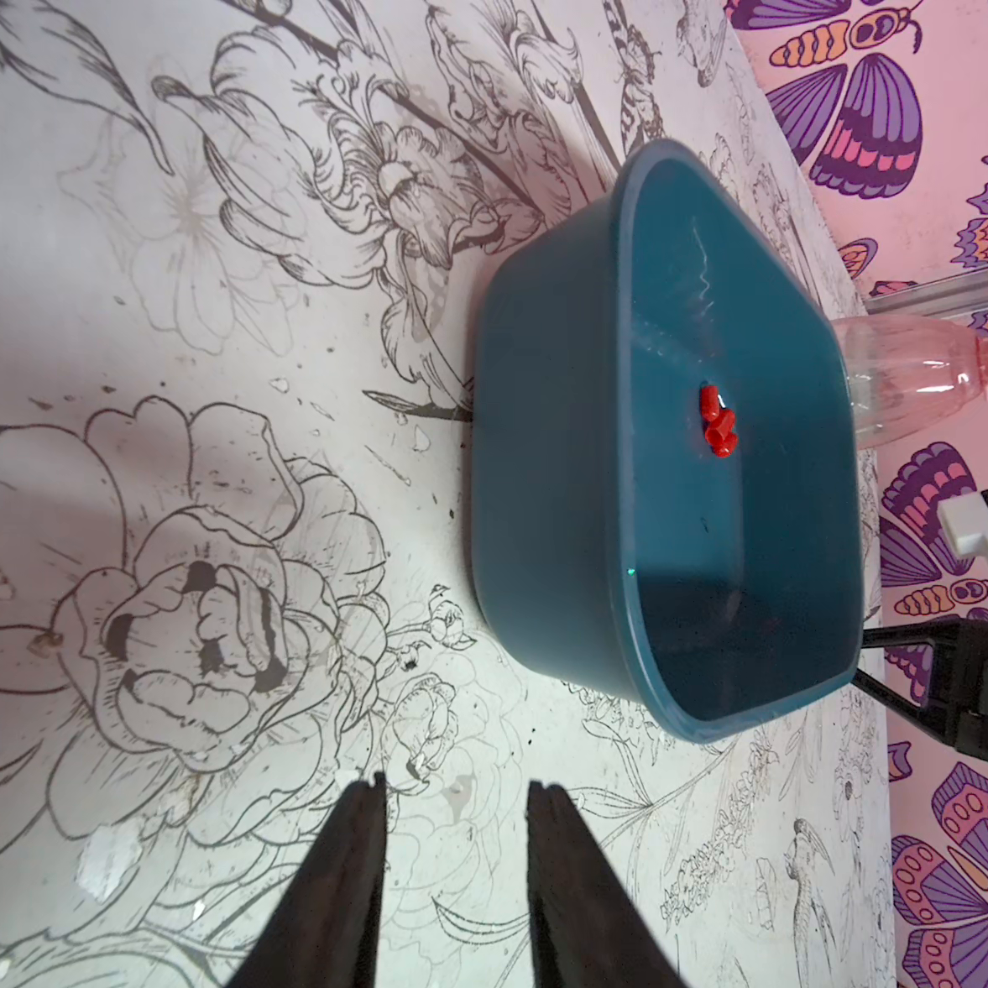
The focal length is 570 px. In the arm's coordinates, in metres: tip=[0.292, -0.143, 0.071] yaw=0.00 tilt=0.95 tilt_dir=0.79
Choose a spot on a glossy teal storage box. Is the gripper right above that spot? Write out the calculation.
Glossy teal storage box: at (663, 564)
Going straight down, the gripper lands at: (279, 742)
Gap right in the picture: about 0.181 m
Gap up in the picture: about 0.044 m
Picture right, in the arm's axes = (cos(yaw), sin(yaw)) = (cos(0.00), sin(0.00)) = (1.000, 0.000)
Picture up, in the arm's axes = (-sin(yaw), cos(yaw)) = (0.000, 1.000)
Move = gap right * picture right + gap up * picture up = 0.181 * (1.000, 0.000) + 0.044 * (0.000, 1.000) = (0.181, 0.044) m
New position = tip + move = (0.292, -0.143) + (0.181, 0.044) = (0.473, -0.099) m
Length of the move = sqrt(0.181^2 + 0.044^2) = 0.186 m
Lined up (within 0.02 m)? 0.186 >= 0.02, so no
